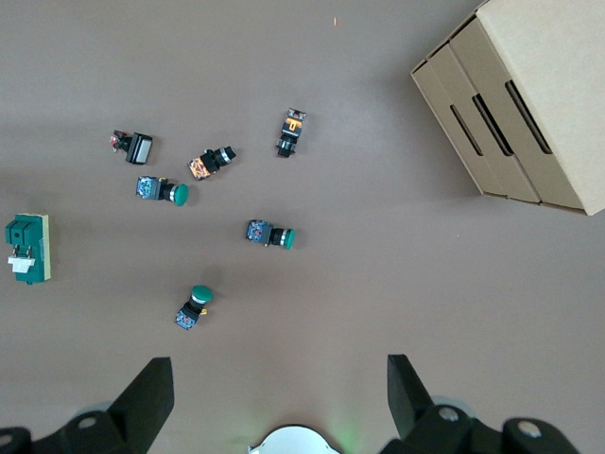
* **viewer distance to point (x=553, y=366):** 68.3 cm
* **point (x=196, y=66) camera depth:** 60.1 cm
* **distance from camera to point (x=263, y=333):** 68.5 cm
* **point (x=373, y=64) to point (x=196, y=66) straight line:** 29.2 cm
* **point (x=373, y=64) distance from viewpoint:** 59.5 cm
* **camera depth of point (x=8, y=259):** 62.1 cm
